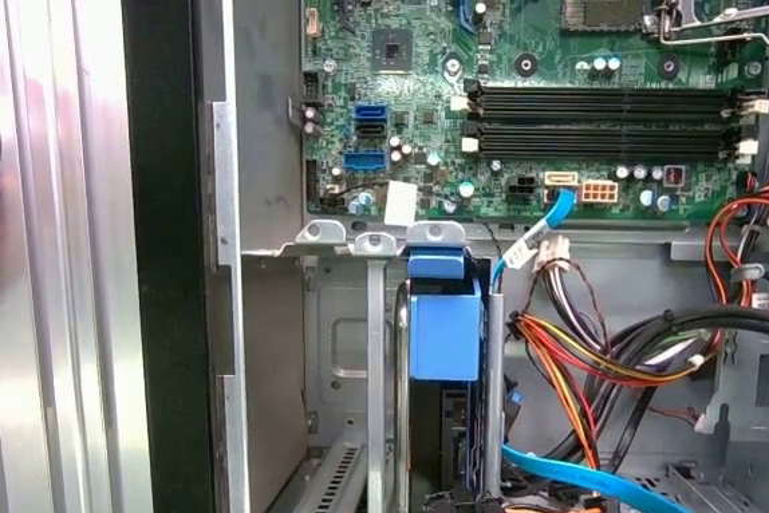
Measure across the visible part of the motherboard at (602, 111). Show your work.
Physical span ≈ 23.7 cm
Edges: (302, 111), (765, 111)
Span in pixels = 765 − 302 = 463 px
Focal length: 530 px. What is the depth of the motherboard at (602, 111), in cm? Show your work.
Depth = focal length × physical span ÷ span in pixels = 530 × 23.7 ÷ 463 = 27.1 cm
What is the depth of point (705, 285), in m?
0.305
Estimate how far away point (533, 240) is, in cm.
24.6
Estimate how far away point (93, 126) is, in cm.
31.2
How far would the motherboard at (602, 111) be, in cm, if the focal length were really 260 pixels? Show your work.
Depth = focal length × physical span ÷ span in pixels = 260 × 23.7 ÷ 463 = 13.3 cm
